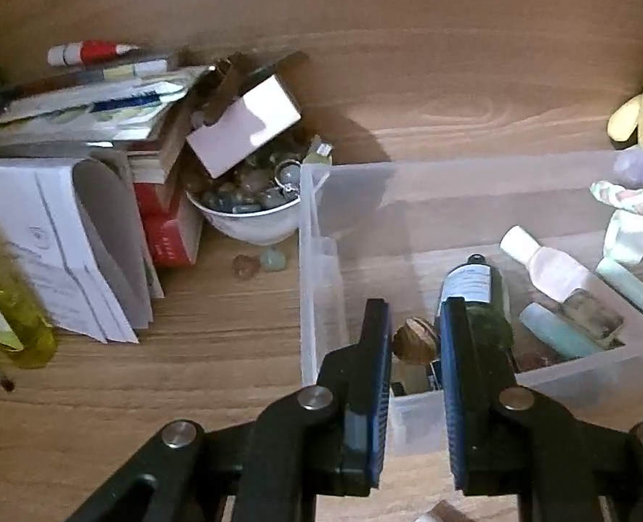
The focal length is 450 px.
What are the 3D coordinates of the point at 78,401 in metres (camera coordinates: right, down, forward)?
(-0.161, 0.094, 0.249)

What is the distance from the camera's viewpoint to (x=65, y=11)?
0.893 feet

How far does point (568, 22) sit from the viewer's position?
29.5 cm

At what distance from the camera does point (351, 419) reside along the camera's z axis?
81mm

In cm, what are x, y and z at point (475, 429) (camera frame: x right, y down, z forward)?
(2.7, 3.2, 7.5)

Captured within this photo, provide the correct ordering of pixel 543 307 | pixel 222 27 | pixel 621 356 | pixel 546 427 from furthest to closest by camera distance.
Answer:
pixel 222 27
pixel 543 307
pixel 621 356
pixel 546 427

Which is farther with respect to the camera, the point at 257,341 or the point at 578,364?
the point at 257,341

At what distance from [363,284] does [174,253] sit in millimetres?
133

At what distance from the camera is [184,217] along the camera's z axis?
298mm

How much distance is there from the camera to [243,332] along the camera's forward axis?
0.283 m

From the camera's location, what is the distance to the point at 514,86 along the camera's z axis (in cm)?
33.8

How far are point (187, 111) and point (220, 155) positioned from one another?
39mm

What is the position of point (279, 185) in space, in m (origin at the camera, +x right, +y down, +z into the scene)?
(-0.029, -0.050, 0.296)

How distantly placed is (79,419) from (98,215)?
5.00 inches

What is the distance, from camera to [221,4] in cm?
28.5

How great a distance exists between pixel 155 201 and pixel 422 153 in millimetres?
232

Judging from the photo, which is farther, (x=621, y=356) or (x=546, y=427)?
(x=621, y=356)

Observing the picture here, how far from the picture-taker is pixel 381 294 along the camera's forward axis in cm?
29.3

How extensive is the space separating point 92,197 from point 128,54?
0.136 metres

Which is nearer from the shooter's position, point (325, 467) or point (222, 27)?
point (325, 467)

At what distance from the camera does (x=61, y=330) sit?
289 millimetres

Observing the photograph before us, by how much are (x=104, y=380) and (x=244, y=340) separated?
3.95 inches

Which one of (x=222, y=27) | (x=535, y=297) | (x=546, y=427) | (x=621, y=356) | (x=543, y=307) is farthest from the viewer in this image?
(x=222, y=27)
